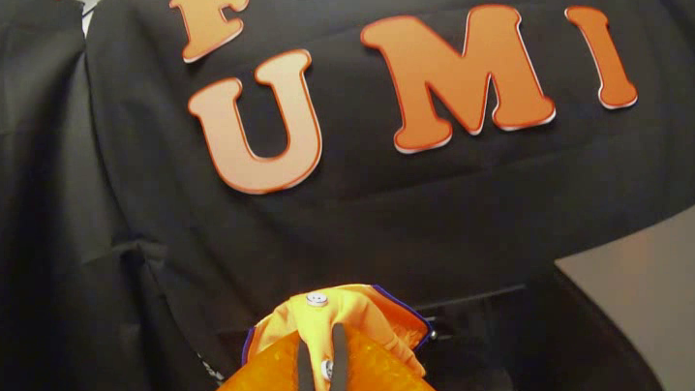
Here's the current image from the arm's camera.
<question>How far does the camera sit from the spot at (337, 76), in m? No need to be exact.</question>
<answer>0.63 meters.</answer>
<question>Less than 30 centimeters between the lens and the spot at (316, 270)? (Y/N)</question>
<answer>N.</answer>
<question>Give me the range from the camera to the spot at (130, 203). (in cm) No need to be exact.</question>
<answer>71 centimeters.</answer>
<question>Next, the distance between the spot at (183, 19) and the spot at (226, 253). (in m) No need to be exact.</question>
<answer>0.77 meters.</answer>
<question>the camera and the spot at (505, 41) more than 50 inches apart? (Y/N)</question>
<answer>N.</answer>
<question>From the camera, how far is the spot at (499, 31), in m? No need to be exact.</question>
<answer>0.55 meters.</answer>
